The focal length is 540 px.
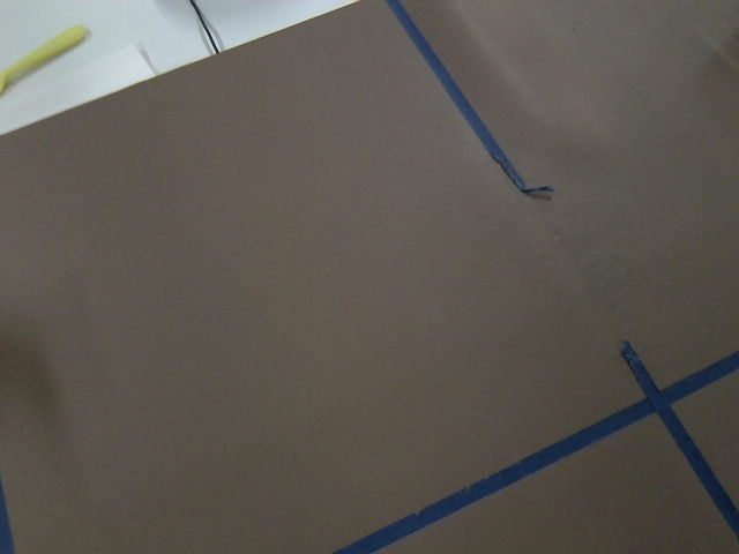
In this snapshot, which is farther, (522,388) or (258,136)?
(258,136)

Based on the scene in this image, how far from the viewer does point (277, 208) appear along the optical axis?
0.40 meters

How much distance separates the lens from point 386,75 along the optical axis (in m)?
0.44

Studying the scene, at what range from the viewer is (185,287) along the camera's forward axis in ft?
1.25

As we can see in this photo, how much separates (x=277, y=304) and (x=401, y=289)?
0.283 feet

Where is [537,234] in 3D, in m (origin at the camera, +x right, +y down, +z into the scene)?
(0.119, -0.032, 0.383)

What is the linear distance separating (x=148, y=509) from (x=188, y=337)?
10.9 centimetres

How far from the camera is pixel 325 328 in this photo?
14.35 inches

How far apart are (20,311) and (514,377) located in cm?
34.5

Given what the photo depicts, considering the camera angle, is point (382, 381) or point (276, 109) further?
point (276, 109)

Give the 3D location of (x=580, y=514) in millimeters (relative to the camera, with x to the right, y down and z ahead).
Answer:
(124, 138, 316)

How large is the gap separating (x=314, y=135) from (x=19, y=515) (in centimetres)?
32.5

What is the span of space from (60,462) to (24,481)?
0.02 metres

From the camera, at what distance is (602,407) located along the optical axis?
13.29 inches

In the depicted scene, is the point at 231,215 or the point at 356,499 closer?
the point at 356,499

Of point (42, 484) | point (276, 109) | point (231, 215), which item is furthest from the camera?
point (276, 109)

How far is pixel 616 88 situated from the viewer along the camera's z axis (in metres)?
0.43

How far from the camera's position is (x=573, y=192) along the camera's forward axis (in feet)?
1.29

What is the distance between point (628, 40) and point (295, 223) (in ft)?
1.03

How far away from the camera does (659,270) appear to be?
1.210ft

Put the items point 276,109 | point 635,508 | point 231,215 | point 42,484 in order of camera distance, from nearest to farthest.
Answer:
point 635,508, point 42,484, point 231,215, point 276,109

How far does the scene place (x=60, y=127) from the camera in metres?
0.44

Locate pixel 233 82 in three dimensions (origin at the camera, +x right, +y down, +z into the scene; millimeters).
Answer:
(-113, -164, 445)
